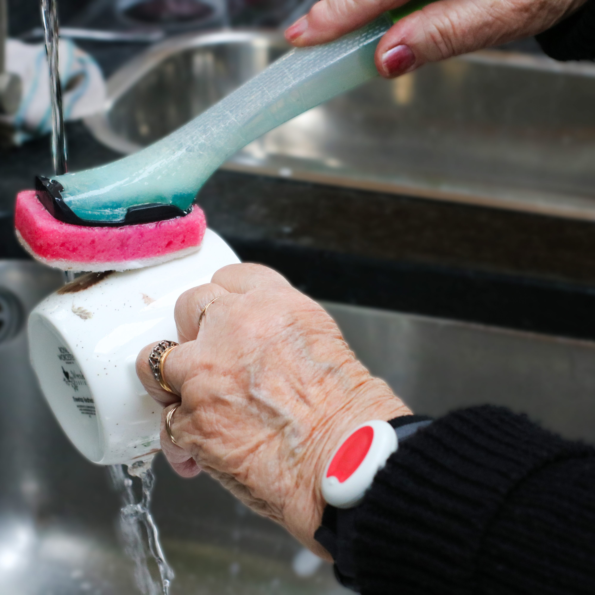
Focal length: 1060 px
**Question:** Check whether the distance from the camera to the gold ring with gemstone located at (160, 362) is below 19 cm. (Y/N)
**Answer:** N

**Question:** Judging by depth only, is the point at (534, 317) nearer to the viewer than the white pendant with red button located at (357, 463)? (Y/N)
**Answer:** N

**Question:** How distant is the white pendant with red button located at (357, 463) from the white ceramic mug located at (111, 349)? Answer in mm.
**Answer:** 117 mm

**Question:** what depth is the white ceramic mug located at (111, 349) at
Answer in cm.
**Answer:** 43.8 cm

